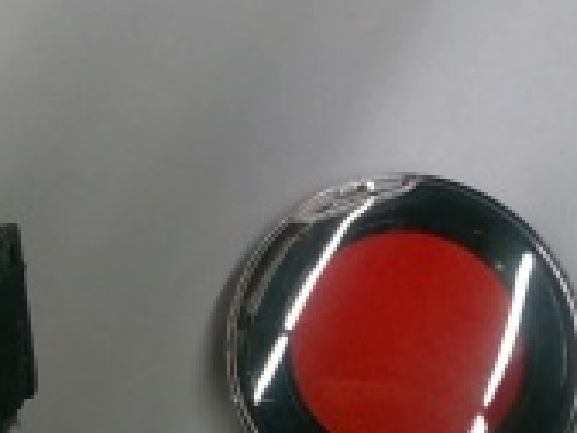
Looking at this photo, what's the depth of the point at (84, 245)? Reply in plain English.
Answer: I'd say 14.7cm.
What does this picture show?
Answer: A shiny round object with a red center and a dark border lies on a plain gray surface, with part of a dark object at the left edge.
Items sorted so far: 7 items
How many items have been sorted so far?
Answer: 7 items
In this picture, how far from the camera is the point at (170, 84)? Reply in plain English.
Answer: Looks like 15.9cm.
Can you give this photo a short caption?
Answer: A glossy red and black disc on a gray surface.
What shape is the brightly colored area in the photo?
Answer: It is a circle, partly cut off by the bottom of the photo.
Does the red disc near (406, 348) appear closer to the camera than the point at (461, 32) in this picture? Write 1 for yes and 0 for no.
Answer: 1
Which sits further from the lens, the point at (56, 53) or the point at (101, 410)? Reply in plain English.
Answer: the point at (56, 53)
